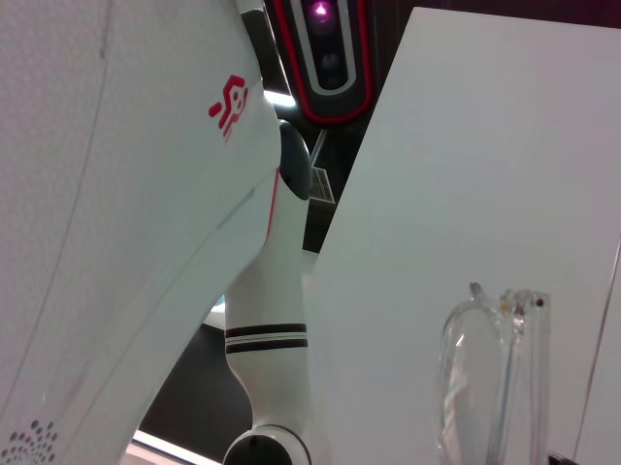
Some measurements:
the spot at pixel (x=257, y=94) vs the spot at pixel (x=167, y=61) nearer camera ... the spot at pixel (x=167, y=61)
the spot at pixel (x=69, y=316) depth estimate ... 22.7 cm
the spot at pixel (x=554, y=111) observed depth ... 91.1 cm
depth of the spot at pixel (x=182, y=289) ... 32.0 cm
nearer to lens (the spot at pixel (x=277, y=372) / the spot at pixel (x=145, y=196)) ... the spot at pixel (x=145, y=196)
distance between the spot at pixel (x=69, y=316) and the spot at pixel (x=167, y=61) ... 10.4 cm
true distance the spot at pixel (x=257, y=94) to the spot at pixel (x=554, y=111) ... 73.7 cm
